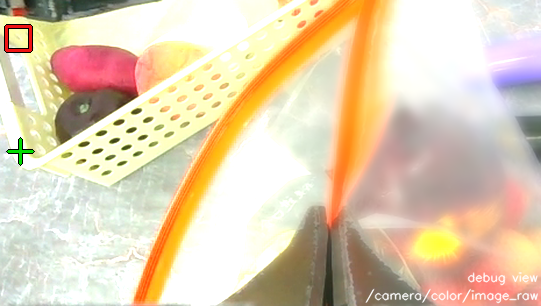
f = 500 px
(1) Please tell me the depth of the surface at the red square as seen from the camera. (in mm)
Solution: 456 millimeters
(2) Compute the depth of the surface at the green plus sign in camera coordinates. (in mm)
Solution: 373 millimeters
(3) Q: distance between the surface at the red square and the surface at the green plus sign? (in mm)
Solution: 133 millimeters
